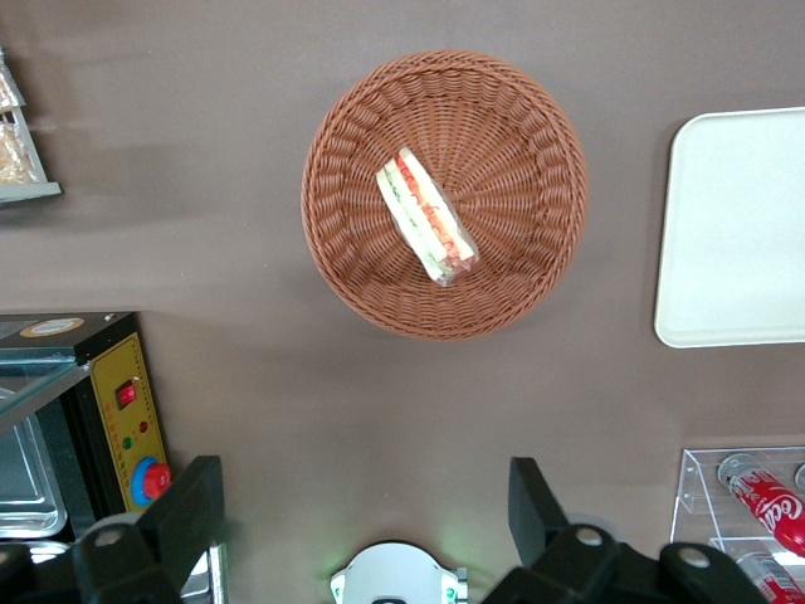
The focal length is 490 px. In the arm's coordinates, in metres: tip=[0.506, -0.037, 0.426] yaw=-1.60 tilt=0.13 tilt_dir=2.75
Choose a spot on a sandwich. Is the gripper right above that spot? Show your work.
Sandwich: pixel (427, 218)
Spot straight below the gripper: (408, 252)
Gap right in the image ≈ 0.020 m
Gap up in the image ≈ 0.049 m
Image right, in the arm's axes = (cos(yaw), sin(yaw)) = (cos(-1.60), sin(-1.60)) = (-0.029, -1.000)
Image up, in the arm's axes = (-sin(yaw), cos(yaw)) = (1.000, -0.029)
Move = gap right × image right + gap up × image up = 0.020 × (-0.029, -1.000) + 0.049 × (1.000, -0.029) = (0.048, -0.021) m
Goal = tip + move = (0.506, -0.037) + (0.048, -0.021) = (0.554, -0.058) m
Length of the move = √(0.048² + (-0.021)²) = 0.052 m
Lined up (within 0.02 m)? 0.052 ≥ 0.02, so no
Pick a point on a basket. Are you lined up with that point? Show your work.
Basket: pixel (528, 151)
Spot straight below the gripper: (408, 252)
Gap right in the image ≈ 0.129 m
Gap up in the image ≈ 0.110 m
Image right, in the arm's axes = (cos(yaw), sin(yaw)) = (cos(-1.60), sin(-1.60)) = (-0.029, -1.000)
Image up, in the arm's axes = (-sin(yaw), cos(yaw)) = (1.000, -0.029)
Move = gap right × image right + gap up × image up = 0.129 × (-0.029, -1.000) + 0.110 × (1.000, -0.029) = (0.106, -0.132) m
Goal = tip + move = (0.506, -0.037) + (0.106, -0.132) = (0.612, -0.169) m
Length of the move = √(0.106² + (-0.132)²) = 0.169 m
Lined up (within 0.02 m)? 0.169 ≥ 0.02, so no
